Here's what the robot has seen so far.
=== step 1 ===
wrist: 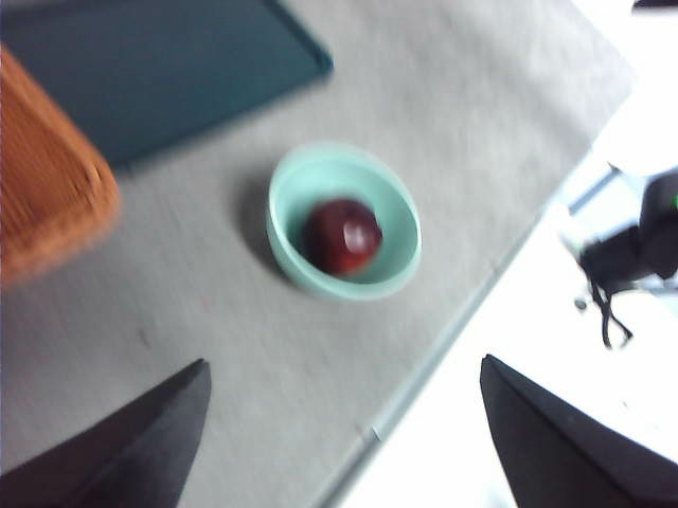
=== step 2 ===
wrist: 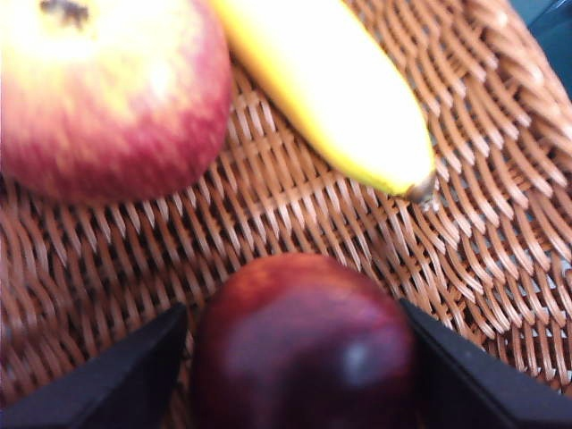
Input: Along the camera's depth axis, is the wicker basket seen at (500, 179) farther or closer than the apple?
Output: farther
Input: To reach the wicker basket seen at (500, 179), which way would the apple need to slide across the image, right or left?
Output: right
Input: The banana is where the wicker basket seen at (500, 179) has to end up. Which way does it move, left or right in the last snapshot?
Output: left
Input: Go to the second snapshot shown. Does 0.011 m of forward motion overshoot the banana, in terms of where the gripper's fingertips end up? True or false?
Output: false
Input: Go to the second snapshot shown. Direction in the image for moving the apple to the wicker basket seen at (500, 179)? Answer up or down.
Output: down
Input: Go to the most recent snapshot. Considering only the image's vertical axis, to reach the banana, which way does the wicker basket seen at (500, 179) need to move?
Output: up
